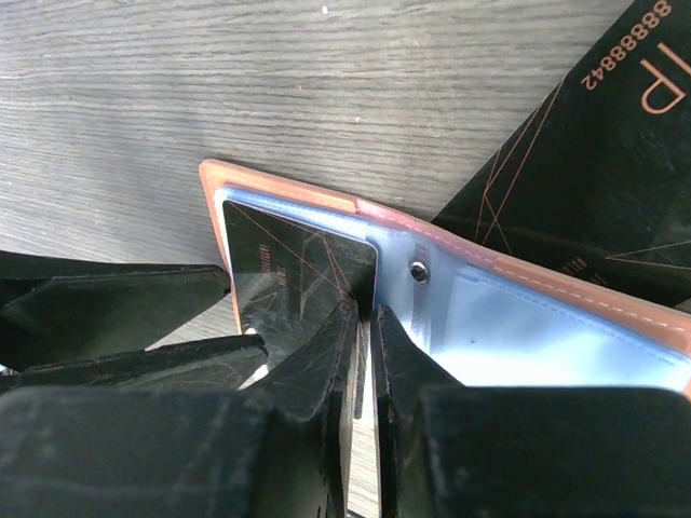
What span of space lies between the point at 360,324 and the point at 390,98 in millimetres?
72

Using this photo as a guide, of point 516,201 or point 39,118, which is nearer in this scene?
point 516,201

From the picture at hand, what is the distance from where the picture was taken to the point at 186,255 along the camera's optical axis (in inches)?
7.95

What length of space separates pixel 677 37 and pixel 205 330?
0.21 m

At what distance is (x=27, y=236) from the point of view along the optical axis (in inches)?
11.21

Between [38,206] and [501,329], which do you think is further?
[38,206]

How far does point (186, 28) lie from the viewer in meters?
0.13

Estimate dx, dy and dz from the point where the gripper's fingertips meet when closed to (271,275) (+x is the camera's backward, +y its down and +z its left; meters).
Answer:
(-0.013, -0.012, 0.031)

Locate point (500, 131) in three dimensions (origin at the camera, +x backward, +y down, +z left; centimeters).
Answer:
(-10.2, -2.9, -3.5)

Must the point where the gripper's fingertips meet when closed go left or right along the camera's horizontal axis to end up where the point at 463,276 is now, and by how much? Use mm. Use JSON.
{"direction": "right", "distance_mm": 24}

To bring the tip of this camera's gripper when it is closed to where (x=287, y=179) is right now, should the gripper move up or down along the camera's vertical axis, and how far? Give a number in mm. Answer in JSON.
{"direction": "up", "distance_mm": 42}

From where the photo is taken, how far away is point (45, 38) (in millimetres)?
170

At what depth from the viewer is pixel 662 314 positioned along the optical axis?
97mm

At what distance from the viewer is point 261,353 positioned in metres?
0.17

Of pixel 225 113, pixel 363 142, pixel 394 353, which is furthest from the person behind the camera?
pixel 225 113

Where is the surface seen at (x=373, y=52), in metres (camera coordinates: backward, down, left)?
(-0.108, -0.048, -0.007)

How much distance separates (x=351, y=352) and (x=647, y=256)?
7.0 centimetres

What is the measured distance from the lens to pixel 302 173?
0.14 m

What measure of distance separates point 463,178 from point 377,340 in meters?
0.04

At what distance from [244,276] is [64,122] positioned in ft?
0.33

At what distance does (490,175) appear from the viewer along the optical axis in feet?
0.36

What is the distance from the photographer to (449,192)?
0.384 feet

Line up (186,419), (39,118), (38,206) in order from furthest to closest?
(38,206), (39,118), (186,419)

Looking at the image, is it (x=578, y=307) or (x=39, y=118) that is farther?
(x=39, y=118)

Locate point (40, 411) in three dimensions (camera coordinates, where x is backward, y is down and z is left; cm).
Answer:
(-3.5, 1.1, 2.2)

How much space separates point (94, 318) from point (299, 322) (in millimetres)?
72

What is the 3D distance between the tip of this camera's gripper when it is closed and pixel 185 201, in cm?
8.3
